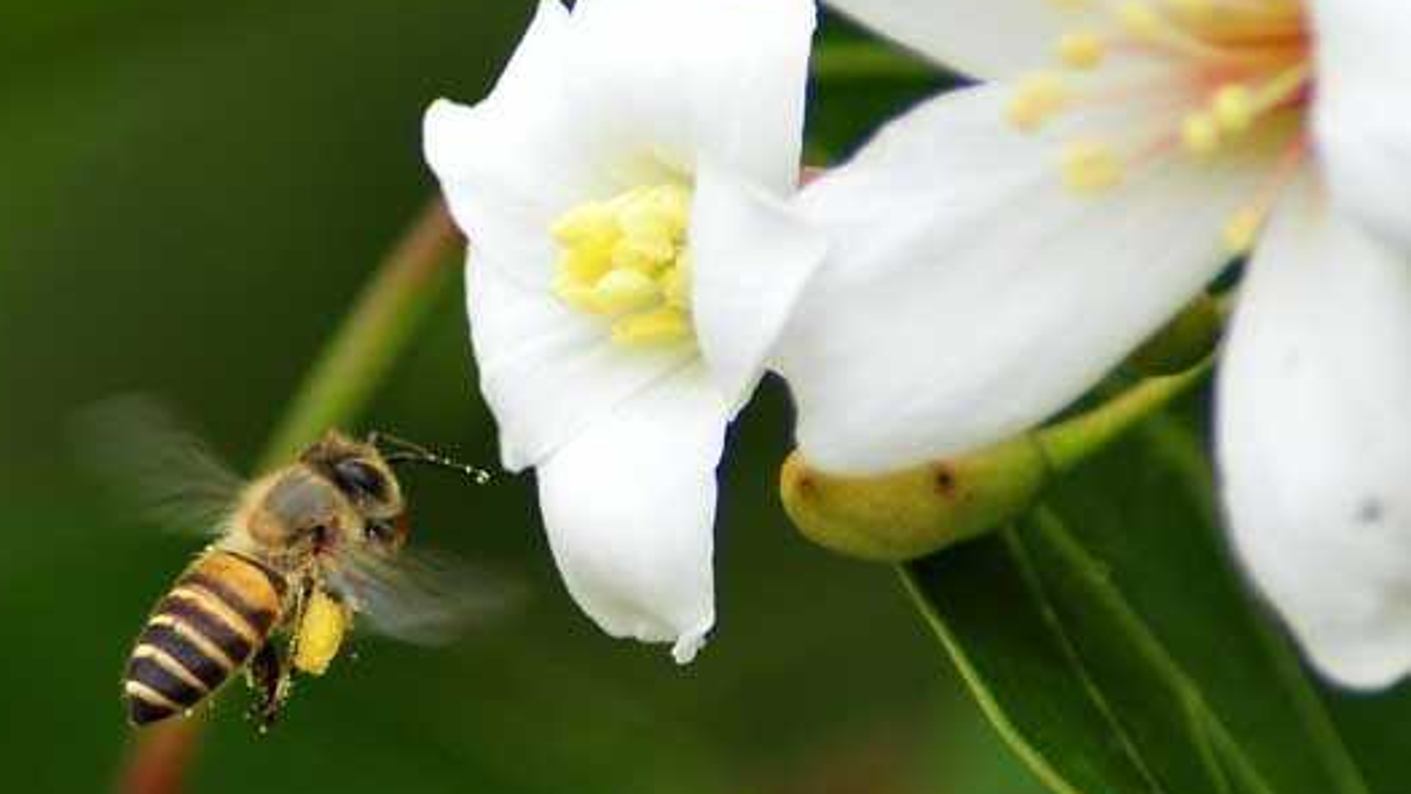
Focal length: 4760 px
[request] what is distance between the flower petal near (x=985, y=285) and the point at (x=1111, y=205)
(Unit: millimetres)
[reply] About 6mm, straight-line.
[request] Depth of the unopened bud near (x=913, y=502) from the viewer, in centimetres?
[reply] 17.8cm, roughly.
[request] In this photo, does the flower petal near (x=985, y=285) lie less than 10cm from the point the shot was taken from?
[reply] No.
